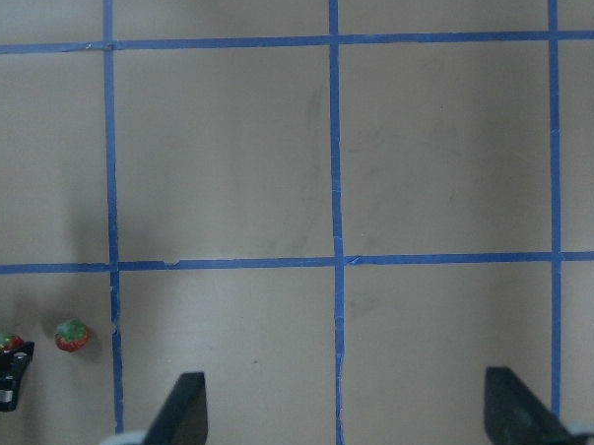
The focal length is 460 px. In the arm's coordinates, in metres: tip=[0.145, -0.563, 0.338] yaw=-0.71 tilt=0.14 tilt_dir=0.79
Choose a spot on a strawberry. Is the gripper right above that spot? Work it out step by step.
Strawberry: at (71, 335)
Spot straight below the gripper: (320, 279)
Gap right in the picture ~ -0.258 m
Gap up in the picture ~ -0.051 m
Picture right, in the arm's axes = (cos(yaw), sin(yaw)) = (cos(-0.71), sin(-0.71)) = (0.758, -0.652)
Picture up, in the arm's axes = (-sin(yaw), cos(yaw)) = (0.652, 0.758)
Move = gap right * picture right + gap up * picture up = -0.258 * (0.758, -0.652) + (-0.051) * (0.652, 0.758) = (-0.229, 0.130) m
Target = tip + move = (0.145, -0.563) + (-0.229, 0.130) = (-0.084, -0.433) m
Distance to move = sqrt((-0.229)**2 + 0.130**2) = 0.263 m
Lined up (within 0.02 m)? 0.263 >= 0.02, so no
